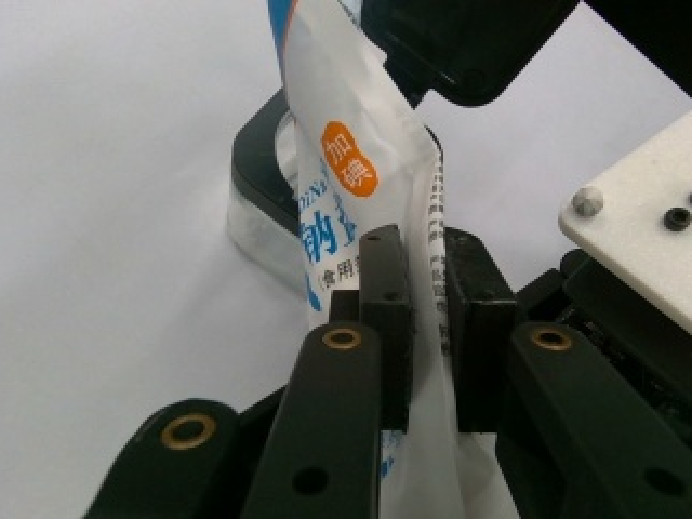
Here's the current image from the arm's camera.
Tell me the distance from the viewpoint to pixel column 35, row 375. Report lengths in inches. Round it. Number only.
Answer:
8
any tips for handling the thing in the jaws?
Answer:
squeeze gently so it doesn't tear
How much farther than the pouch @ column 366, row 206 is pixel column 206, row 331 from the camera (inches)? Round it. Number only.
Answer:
4
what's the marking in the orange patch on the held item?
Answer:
two white Chinese characters
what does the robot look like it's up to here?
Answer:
It's gripping a white printed packet next to a dark-rimmed container, maybe to move or empty it.
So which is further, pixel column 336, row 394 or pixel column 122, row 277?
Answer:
pixel column 122, row 277
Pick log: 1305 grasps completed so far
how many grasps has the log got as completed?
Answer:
The log shows 1305 grasps completed.
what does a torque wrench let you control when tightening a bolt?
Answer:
how much torque is applied
